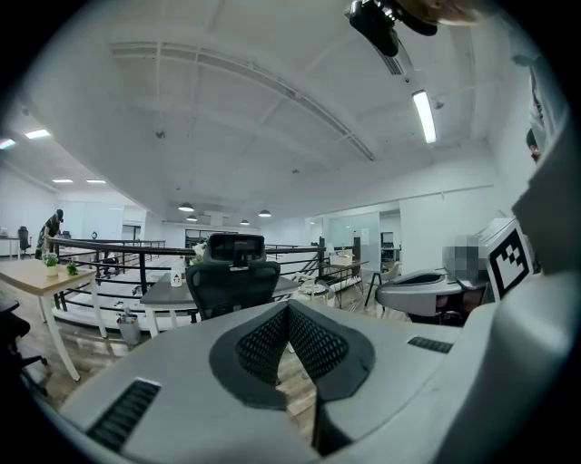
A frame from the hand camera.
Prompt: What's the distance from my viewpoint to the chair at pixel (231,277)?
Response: 25.2 inches.

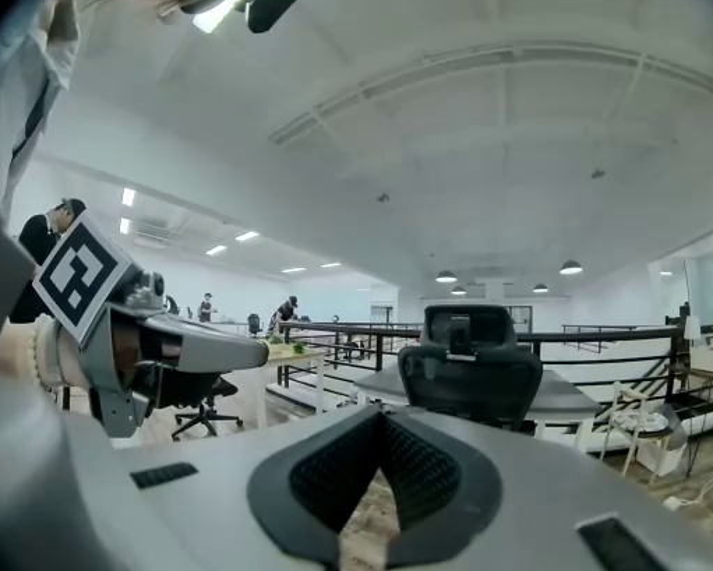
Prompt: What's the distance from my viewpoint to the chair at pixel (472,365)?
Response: 22.9 inches.

